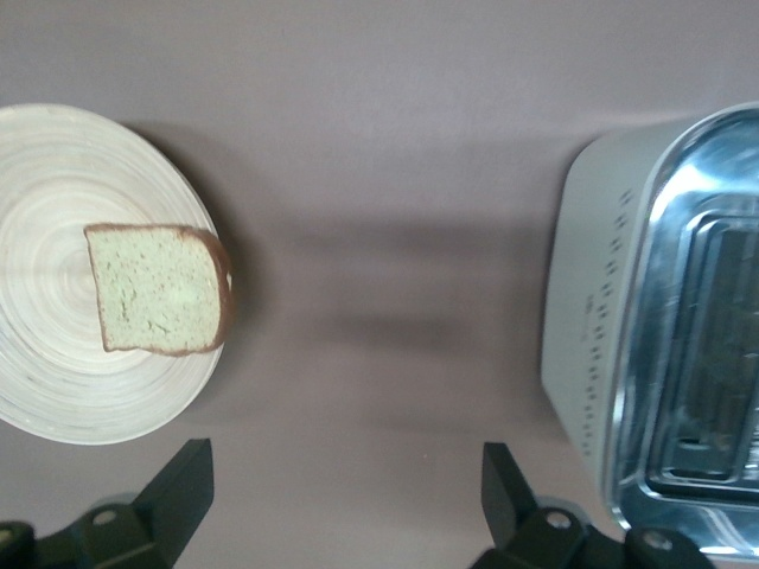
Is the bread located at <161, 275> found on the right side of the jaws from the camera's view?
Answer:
No.
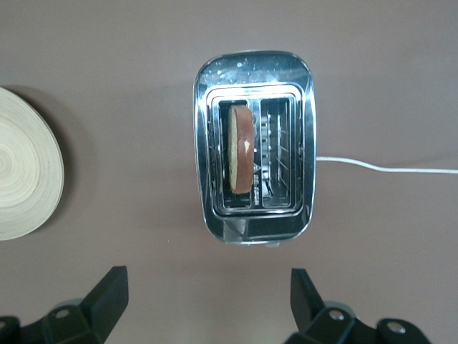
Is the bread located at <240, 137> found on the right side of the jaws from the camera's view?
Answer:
Yes.
